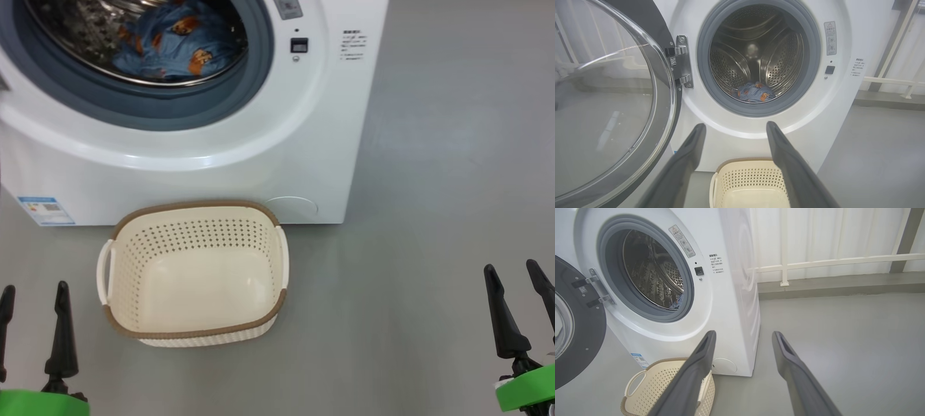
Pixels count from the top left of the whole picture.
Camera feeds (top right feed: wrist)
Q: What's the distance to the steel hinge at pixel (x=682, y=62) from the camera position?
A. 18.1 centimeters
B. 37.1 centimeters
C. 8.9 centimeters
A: B
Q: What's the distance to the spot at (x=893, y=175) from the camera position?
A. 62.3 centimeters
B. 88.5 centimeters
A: A
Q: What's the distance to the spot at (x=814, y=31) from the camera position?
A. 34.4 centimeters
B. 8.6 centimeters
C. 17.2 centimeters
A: A
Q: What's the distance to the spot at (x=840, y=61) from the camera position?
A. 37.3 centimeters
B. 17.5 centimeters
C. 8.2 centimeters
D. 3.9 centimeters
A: A
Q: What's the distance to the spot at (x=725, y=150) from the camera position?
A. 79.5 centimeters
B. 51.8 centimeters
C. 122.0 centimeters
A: B
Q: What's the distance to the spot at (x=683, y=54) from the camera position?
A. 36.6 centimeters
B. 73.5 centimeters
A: A
